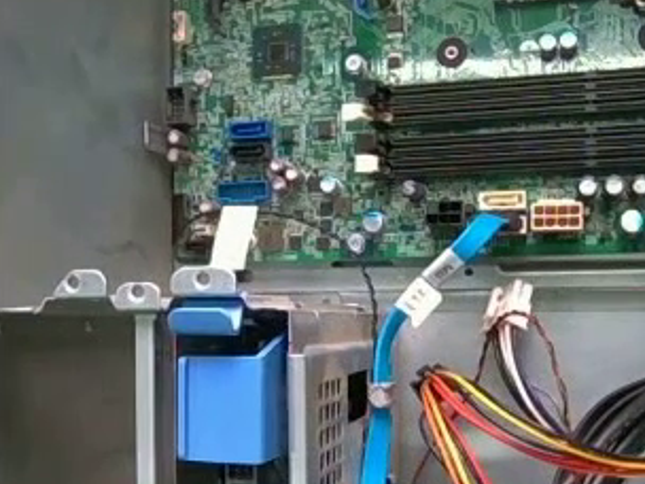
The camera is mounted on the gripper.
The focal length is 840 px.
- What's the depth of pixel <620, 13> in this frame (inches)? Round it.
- Depth: 13 in.
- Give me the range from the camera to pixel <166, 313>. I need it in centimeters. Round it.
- Pixel <166, 313> sits about 21 cm away.
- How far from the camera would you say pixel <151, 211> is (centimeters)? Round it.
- 35 cm.
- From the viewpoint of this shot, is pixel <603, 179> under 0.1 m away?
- no
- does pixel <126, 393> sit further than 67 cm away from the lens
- no
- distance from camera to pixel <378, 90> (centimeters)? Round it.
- It's about 33 cm away.
